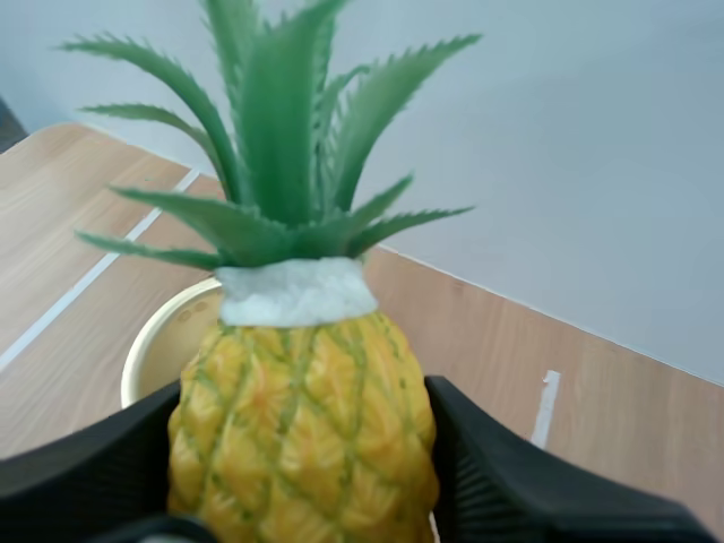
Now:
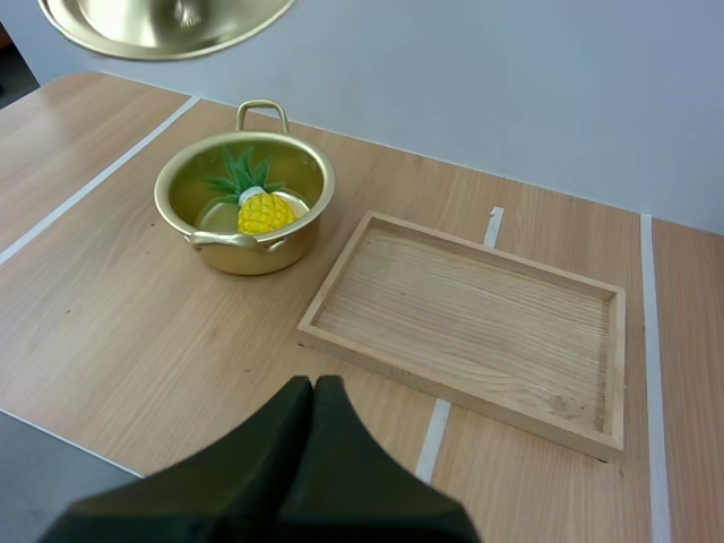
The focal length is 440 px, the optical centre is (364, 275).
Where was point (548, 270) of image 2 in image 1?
hidden
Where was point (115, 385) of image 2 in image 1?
out of view
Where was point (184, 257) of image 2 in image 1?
hidden
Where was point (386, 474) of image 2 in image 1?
on the gripper
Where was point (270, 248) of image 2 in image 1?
hidden
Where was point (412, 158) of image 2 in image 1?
[450, 283]
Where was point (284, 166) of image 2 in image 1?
hidden
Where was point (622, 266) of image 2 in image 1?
[709, 482]
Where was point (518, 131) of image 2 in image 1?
[590, 285]
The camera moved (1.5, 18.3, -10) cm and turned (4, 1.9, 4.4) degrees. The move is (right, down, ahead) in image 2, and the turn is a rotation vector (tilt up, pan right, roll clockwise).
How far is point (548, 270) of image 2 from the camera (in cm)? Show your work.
In image 1: hidden, so can't triangulate
Depth: about 41.6 cm
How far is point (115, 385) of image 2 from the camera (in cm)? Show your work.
In image 1: out of view, so can't triangulate
Depth: about 35.1 cm
